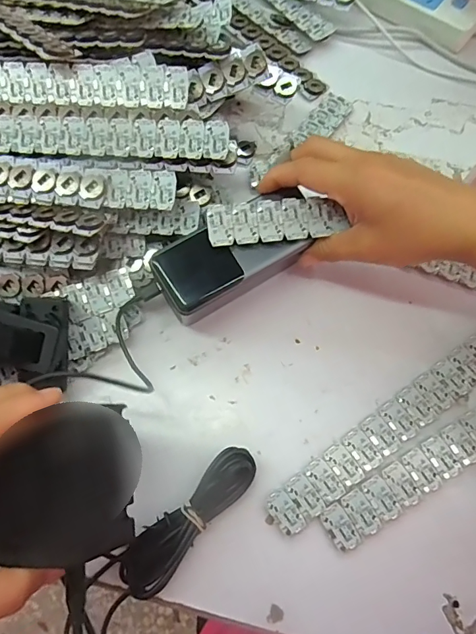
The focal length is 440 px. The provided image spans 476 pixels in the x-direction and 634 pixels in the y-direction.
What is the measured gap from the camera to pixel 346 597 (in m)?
0.295

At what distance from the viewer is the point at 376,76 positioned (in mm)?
441

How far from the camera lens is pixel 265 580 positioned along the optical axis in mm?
302

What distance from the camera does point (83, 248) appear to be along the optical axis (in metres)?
0.322

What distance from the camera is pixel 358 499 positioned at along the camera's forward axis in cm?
31.3

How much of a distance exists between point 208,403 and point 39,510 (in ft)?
0.456

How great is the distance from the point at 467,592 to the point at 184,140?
1.227ft

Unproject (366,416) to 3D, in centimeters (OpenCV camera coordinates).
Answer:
(9.8, 7.6, 33.5)

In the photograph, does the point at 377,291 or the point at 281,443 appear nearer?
the point at 281,443

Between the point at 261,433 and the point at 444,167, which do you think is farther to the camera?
the point at 444,167

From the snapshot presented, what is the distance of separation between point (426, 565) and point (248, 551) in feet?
0.403

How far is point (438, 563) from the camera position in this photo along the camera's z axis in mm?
303

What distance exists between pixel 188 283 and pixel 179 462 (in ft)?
0.433

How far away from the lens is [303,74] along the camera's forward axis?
0.444 meters

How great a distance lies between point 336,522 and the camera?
0.308m

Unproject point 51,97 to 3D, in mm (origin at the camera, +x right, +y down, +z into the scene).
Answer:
(-145, -170, 340)

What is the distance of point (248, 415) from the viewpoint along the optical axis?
340mm

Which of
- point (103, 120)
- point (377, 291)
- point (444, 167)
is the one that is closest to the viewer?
point (103, 120)

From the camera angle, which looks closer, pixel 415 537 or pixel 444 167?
pixel 415 537

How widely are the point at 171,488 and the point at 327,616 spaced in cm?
13.4

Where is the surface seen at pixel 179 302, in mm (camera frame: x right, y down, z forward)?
(-43, -11, 321)

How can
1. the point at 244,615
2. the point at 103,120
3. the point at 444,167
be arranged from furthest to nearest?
the point at 444,167 > the point at 103,120 > the point at 244,615

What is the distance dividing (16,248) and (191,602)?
279mm
